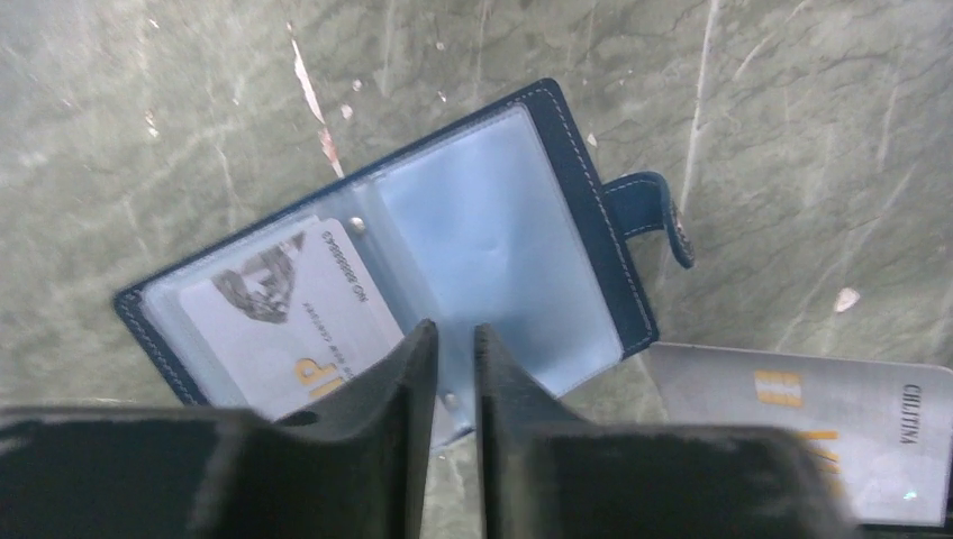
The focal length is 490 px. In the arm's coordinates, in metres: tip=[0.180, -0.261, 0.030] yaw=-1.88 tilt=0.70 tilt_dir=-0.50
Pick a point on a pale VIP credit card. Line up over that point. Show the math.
Pale VIP credit card: pixel (289, 313)
Going straight down, the gripper lands at: (451, 318)
Gap right in the picture ≈ -0.052 m
Gap up in the picture ≈ 0.003 m
Picture right, in the arm's axes = (cos(yaw), sin(yaw)) = (cos(-1.88), sin(-1.88)) = (-0.304, -0.953)
Picture up, in the arm's axes = (-sin(yaw), cos(yaw)) = (0.953, -0.304)
Move = gap right * picture right + gap up * picture up = -0.052 * (-0.304, -0.953) + 0.003 * (0.953, -0.304) = (0.019, 0.049) m
New position = tip + move = (0.180, -0.261) + (0.019, 0.049) = (0.199, -0.212) m
Length of the move = sqrt(0.019^2 + 0.049^2) = 0.053 m
Already lined up (within 0.02 m)? 0.053 >= 0.02, so no
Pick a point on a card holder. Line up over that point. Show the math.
Card holder: pixel (478, 225)
Going straight down, the gripper lands at: (451, 318)
Gap right in the picture ≈ 0.008 m
Gap up in the picture ≈ 0.031 m
Picture right, in the arm's axes = (cos(yaw), sin(yaw)) = (cos(-1.88), sin(-1.88)) = (-0.304, -0.953)
Picture up, in the arm's axes = (-sin(yaw), cos(yaw)) = (0.953, -0.304)
Move = gap right * picture right + gap up * picture up = 0.008 * (-0.304, -0.953) + 0.031 * (0.953, -0.304) = (0.027, -0.017) m
New position = tip + move = (0.180, -0.261) + (0.027, -0.017) = (0.207, -0.278) m
Length of the move = sqrt(0.027^2 + (-0.017)^2) = 0.032 m
Already lined up (within 0.02 m)? 0.032 >= 0.02, so no
